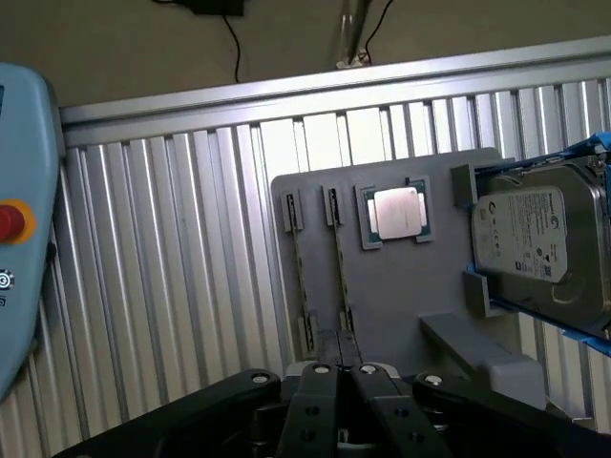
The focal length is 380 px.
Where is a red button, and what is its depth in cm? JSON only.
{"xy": [19, 229], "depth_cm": 30.1}
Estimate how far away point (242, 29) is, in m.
1.177
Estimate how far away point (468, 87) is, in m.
0.341
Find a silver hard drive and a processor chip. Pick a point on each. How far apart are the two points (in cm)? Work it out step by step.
Silver hard drive: at (539, 243), depth ≈ 23.9 cm
Processor chip: at (396, 214), depth ≈ 32.4 cm
Offset across the image ≈ 7.6 cm
Depth offset = 32.4 - 23.9 = 8.5 cm
Total distance = √(offset across the image² + depth offset²) = √(7.6² + 8.5²) = 11.4 cm
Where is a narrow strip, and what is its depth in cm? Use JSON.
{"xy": [299, 267], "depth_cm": 33.7}
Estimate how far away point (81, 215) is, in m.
0.347
